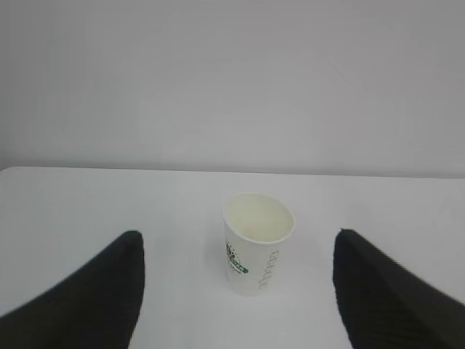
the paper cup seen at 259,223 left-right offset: Right 0.03 m
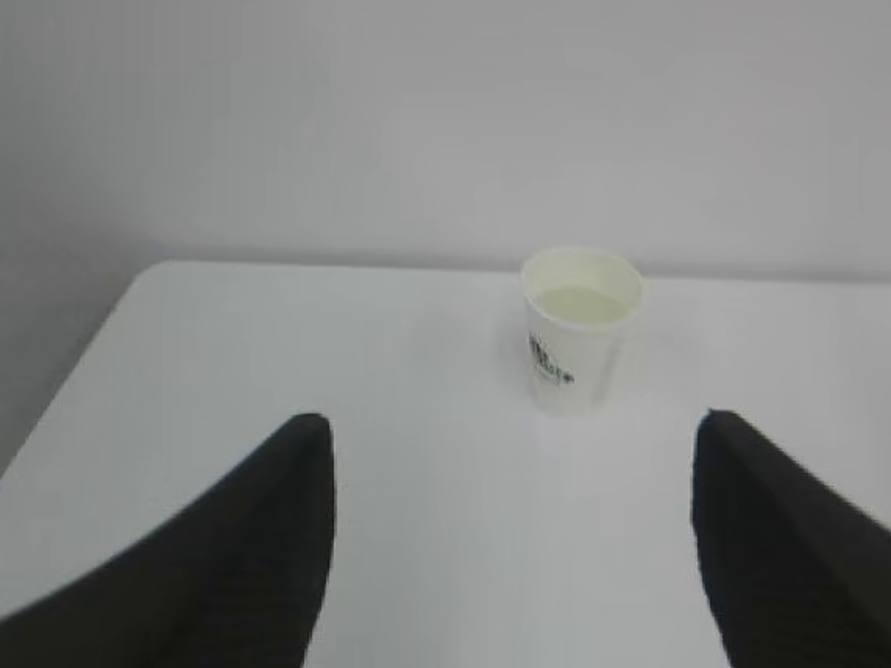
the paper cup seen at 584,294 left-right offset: Right 0.06 m
